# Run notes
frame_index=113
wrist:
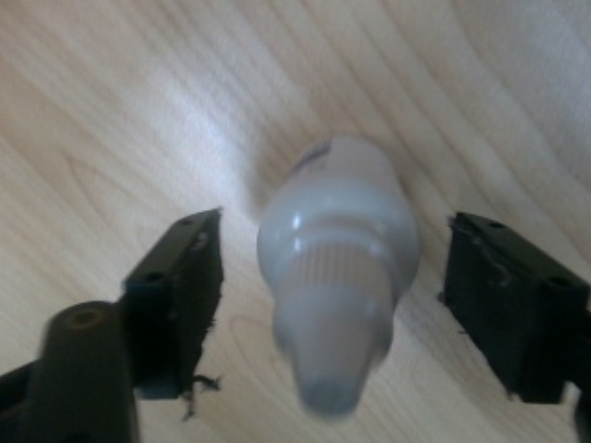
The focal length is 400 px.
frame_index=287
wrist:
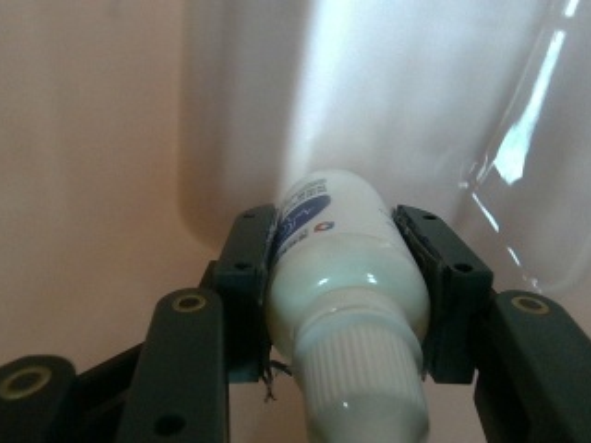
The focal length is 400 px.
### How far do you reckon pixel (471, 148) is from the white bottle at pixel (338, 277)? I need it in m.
0.075 m

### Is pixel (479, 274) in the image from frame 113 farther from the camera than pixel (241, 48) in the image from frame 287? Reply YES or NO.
NO

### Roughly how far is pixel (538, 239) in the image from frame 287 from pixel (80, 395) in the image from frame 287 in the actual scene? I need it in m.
0.137 m

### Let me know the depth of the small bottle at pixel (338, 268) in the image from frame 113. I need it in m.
0.066 m

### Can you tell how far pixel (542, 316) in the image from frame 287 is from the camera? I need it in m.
0.067 m

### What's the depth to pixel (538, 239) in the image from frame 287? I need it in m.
0.134 m

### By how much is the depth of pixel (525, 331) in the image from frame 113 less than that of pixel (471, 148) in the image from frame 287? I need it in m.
0.055 m

